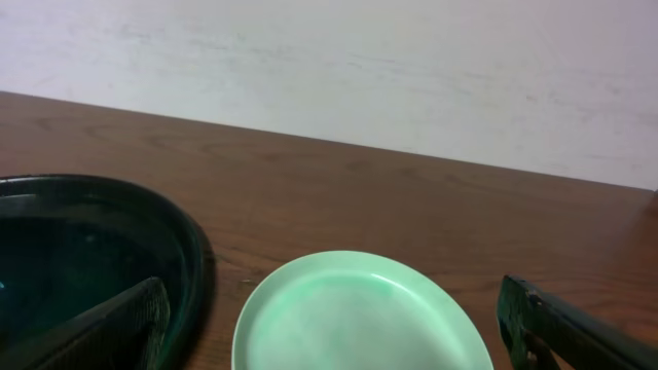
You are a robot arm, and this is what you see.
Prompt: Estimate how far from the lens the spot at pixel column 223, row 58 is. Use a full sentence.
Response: The spot at pixel column 223, row 58 lies at roughly 568 millimetres from the camera.

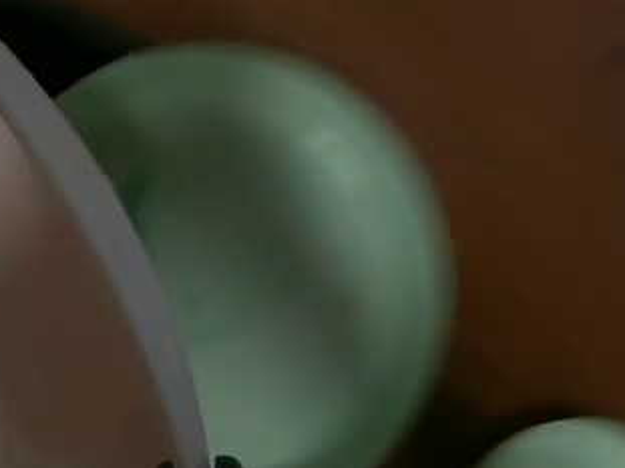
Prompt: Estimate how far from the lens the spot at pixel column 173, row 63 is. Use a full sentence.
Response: The spot at pixel column 173, row 63 lies at roughly 258 millimetres from the camera.

